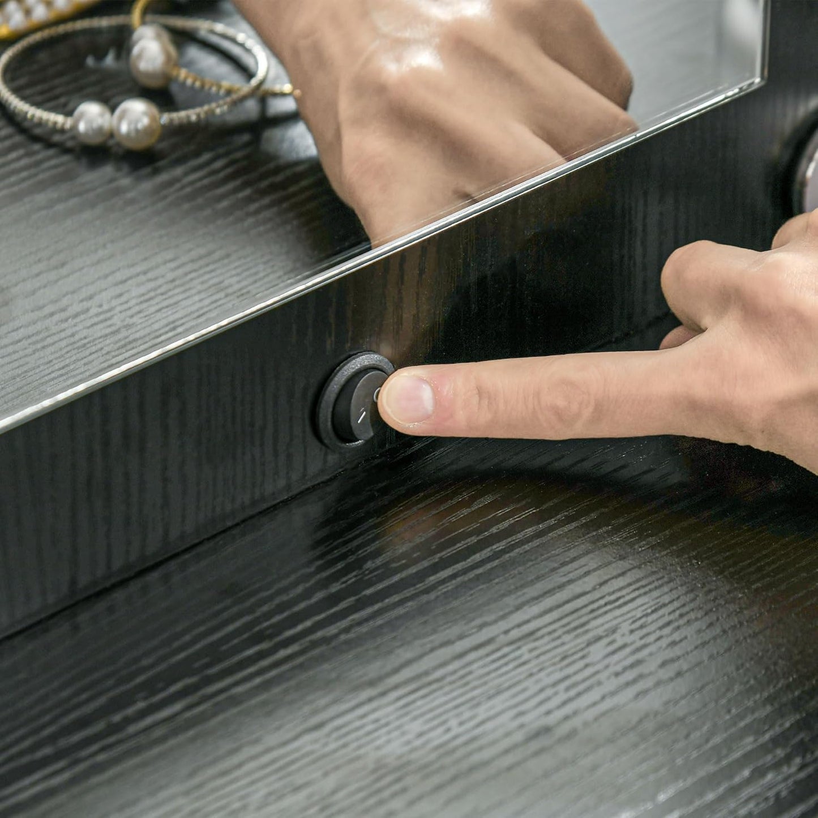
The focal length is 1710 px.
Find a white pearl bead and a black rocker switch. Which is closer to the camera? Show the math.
White pearl bead: at (137, 124), depth: about 40.7 cm
Black rocker switch: at (352, 402), depth: about 35.6 cm
Comparison: 35.6 < 40.7
Closer: black rocker switch
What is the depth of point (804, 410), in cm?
34.9
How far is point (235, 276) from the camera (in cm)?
35.6
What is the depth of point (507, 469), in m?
0.372
